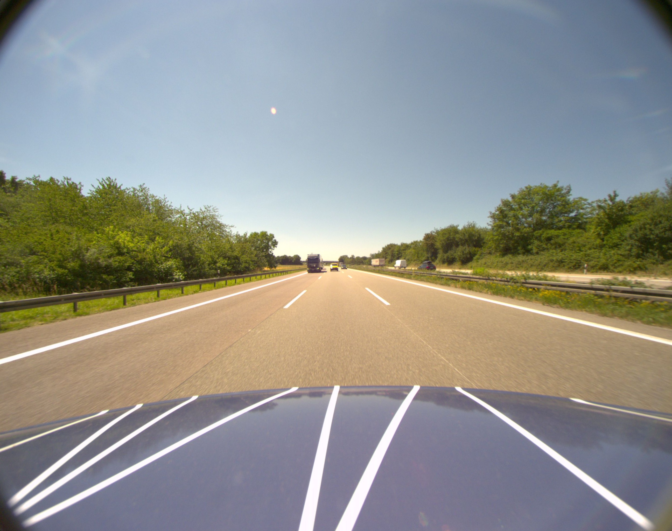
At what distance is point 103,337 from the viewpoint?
6198 millimetres

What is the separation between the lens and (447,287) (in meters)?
14.9

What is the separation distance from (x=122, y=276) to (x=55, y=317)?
22.1 ft

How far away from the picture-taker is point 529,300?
897 centimetres

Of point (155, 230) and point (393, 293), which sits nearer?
point (393, 293)

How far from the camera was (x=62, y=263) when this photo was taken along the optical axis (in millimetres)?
12672

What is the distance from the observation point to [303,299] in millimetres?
11661

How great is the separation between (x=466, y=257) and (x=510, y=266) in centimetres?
1527

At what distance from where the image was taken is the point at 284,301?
1102 centimetres

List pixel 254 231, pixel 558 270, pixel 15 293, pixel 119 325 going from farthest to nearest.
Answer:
pixel 254 231, pixel 558 270, pixel 15 293, pixel 119 325

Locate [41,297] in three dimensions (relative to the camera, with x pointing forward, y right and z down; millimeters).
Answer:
(10839, -13589, 1325)

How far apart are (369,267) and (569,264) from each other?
3294cm

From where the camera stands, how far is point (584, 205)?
3717 cm

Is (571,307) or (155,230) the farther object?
(155,230)

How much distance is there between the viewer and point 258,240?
5556cm

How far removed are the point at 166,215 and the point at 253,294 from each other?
78.3ft

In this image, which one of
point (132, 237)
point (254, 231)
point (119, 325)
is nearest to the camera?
point (119, 325)

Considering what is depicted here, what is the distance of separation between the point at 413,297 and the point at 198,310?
30.3ft

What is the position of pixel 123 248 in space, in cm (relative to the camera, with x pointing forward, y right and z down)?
(1611, -1464, -133)

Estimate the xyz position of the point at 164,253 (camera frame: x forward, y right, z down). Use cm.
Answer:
(1910, -1399, -117)

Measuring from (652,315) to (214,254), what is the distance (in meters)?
32.7

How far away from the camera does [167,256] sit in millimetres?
19587

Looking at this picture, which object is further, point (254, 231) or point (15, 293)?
point (254, 231)
